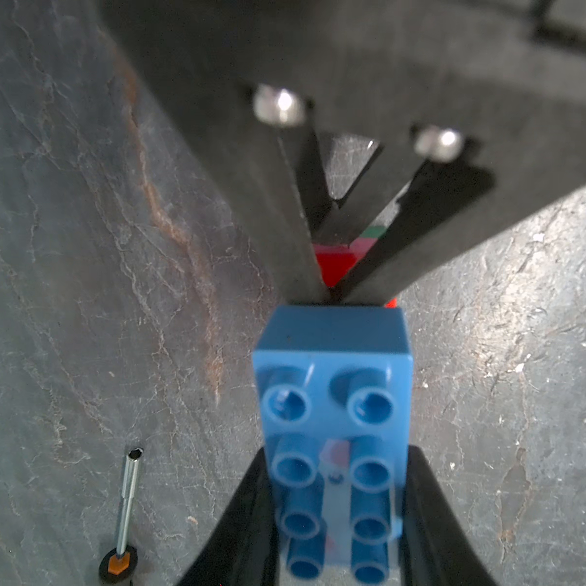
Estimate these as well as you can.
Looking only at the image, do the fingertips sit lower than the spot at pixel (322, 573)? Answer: No.
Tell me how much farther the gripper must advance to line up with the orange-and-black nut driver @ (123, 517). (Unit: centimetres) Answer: 7.4 cm ahead.
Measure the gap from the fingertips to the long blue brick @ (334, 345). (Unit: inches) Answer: I estimate 1.9 in.
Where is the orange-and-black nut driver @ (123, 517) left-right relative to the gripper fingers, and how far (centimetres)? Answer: Just about 14.9 cm left.
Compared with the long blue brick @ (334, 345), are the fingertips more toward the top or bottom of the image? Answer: The fingertips are nearer the bottom of the image than the long blue brick @ (334, 345).
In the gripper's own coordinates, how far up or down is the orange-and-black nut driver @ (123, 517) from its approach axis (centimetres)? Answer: Go 15.2 cm down.
